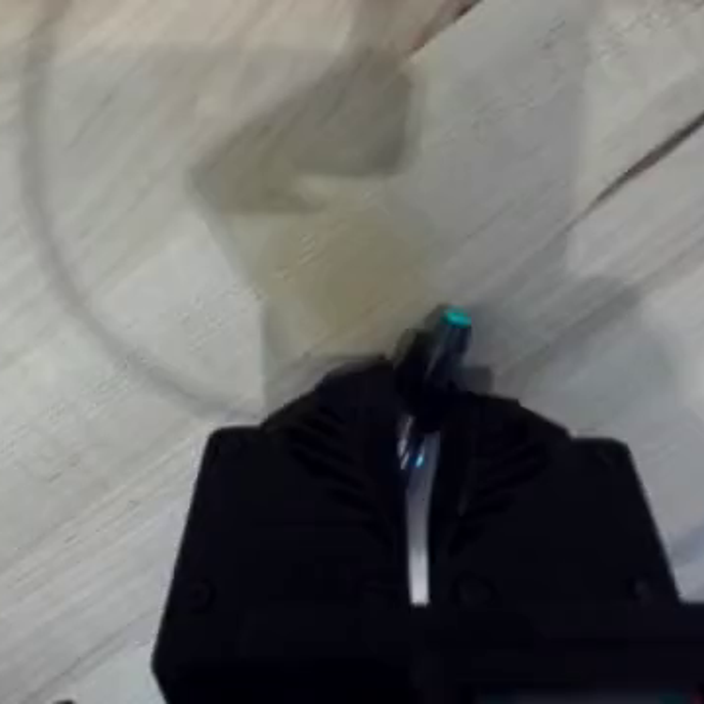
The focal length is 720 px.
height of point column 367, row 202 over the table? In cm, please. 0.0
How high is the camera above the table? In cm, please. 19.1
